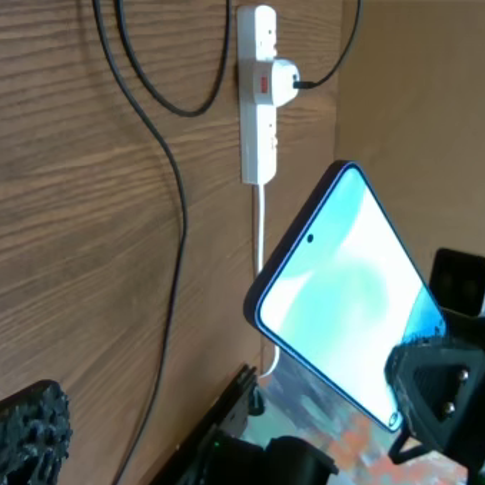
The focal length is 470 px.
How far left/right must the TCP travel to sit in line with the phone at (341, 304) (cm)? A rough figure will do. Right 2 centimeters.
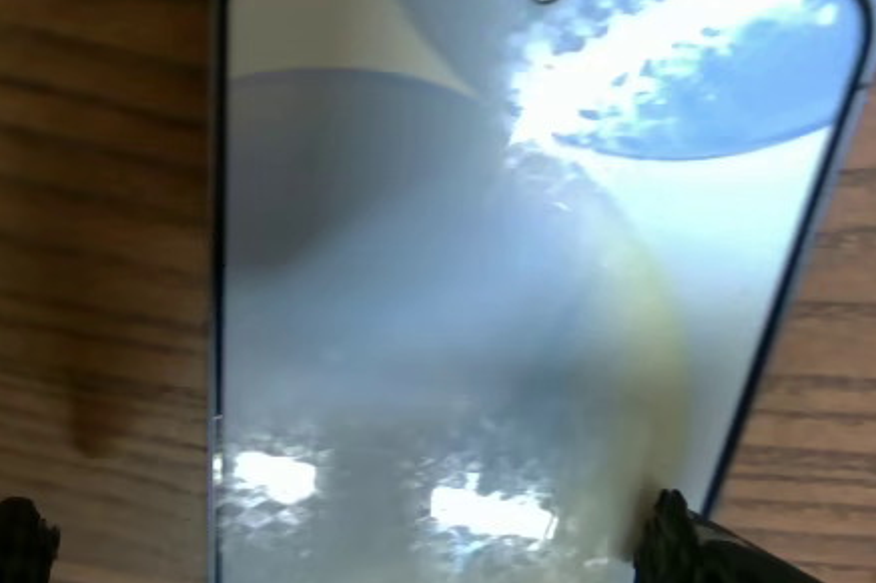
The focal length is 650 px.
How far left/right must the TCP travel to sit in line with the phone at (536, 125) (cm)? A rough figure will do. Right 2 centimeters.
